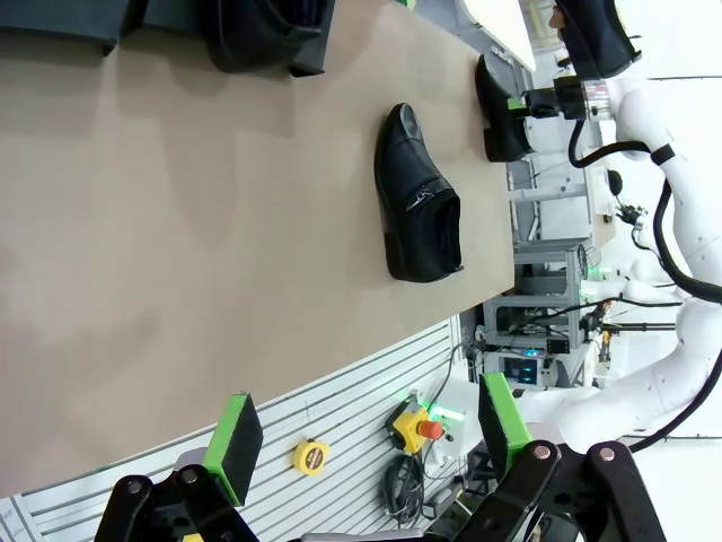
The breadth of the shoe near x=420, y=202 is about 104mm.
